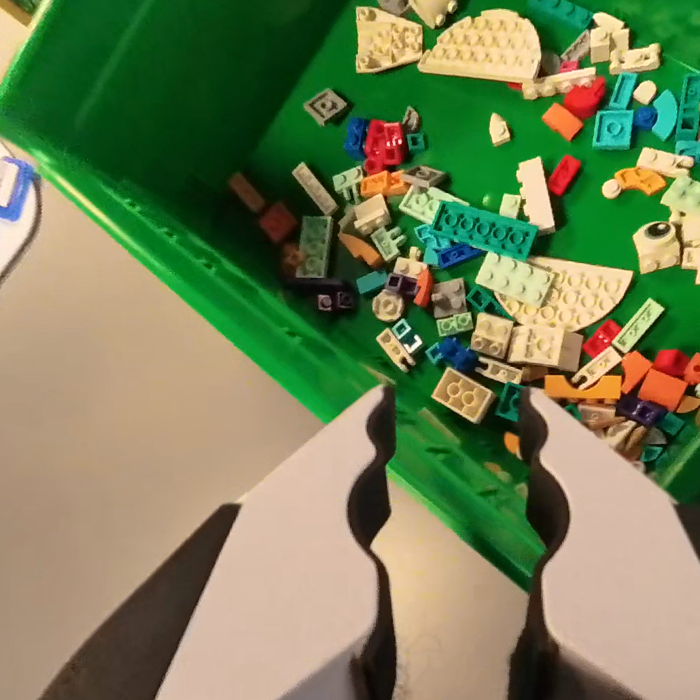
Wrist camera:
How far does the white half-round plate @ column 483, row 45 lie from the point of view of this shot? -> 27.4 cm
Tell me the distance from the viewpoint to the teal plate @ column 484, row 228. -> 25.4 cm
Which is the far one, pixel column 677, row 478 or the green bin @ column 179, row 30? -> the green bin @ column 179, row 30
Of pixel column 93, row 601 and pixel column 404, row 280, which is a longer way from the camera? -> pixel column 93, row 601
